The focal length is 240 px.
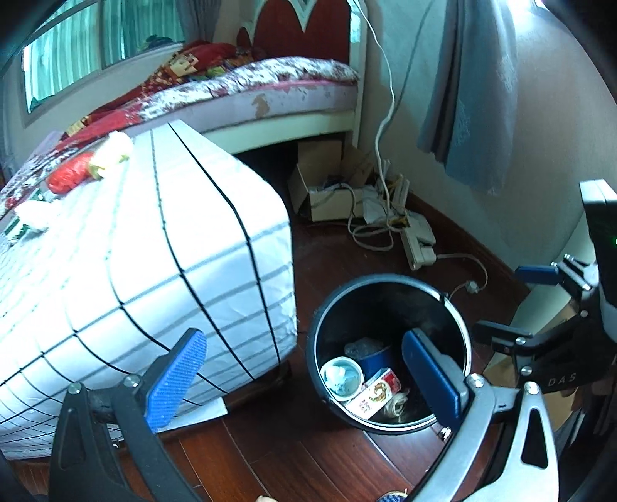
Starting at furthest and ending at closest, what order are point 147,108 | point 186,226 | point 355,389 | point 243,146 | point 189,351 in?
point 243,146, point 147,108, point 355,389, point 186,226, point 189,351

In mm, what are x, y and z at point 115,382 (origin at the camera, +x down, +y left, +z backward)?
(100, 158, -133)

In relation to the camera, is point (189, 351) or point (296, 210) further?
point (296, 210)

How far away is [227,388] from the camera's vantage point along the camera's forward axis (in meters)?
0.276

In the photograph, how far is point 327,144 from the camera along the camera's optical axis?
2.904 ft

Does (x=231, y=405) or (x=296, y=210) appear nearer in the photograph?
(x=231, y=405)

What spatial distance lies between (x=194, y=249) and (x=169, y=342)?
81 mm

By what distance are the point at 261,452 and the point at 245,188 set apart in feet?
1.565

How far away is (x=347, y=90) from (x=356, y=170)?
0.335m

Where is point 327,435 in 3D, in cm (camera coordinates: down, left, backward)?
(34.7, -5.3, -38.4)

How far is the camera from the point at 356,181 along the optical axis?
83.0 centimetres

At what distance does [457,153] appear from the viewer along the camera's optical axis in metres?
0.459

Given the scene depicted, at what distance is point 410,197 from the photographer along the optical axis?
2.806 ft

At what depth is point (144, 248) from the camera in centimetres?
12.3

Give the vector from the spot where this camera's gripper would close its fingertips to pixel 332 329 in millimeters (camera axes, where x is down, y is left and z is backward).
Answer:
(74, -52, -247)

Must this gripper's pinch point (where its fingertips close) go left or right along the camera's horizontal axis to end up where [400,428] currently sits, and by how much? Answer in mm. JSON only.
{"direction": "right", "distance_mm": 111}

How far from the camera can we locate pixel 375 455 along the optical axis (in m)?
0.345

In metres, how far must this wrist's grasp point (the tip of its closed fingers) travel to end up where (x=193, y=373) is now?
0.064

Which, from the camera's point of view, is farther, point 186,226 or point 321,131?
point 321,131

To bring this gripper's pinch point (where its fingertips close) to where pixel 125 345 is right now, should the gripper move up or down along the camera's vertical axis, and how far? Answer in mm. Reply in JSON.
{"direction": "down", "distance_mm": 22}

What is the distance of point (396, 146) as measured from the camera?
79.6cm

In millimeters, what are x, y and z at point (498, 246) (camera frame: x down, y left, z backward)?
(-57, -670, -593)

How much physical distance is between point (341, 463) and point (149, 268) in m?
0.483

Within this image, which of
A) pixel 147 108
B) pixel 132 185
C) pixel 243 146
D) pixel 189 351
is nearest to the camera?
pixel 189 351

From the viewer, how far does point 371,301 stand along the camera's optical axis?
38.3 centimetres

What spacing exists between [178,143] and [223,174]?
181 mm

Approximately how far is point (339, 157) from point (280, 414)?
3.093 ft
